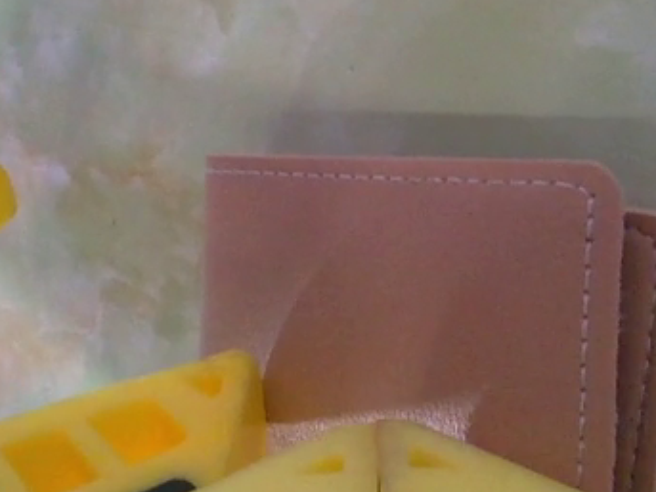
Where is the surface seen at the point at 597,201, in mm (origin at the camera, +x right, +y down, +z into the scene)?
(33, -5, 88)

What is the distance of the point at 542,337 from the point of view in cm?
9.4

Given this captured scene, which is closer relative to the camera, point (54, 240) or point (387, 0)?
point (387, 0)

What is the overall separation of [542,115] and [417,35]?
0.025 metres

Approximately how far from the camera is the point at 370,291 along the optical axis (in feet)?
0.358

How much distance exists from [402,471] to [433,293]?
30mm

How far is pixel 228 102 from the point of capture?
0.469 feet

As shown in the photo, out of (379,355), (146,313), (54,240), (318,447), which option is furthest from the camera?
(54,240)

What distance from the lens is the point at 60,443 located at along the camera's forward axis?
0.300 ft

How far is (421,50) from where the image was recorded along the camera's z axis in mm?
113

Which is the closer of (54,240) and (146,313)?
(146,313)

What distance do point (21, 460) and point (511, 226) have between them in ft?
0.210

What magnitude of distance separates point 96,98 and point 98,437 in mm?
100

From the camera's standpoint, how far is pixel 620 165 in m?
0.095

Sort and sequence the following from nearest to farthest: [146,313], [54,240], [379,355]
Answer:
[379,355]
[146,313]
[54,240]

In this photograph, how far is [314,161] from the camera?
11.3 cm

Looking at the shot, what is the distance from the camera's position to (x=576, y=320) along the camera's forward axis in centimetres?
9.1

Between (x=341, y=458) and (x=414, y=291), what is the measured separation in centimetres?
2.9

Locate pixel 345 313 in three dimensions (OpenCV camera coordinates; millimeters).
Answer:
(3, 10, 112)

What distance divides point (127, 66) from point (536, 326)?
0.110 meters

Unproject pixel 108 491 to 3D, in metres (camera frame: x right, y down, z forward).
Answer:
(-0.024, 0.026, 0.085)

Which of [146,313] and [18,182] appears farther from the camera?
[18,182]

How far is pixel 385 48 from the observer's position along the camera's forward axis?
0.387ft
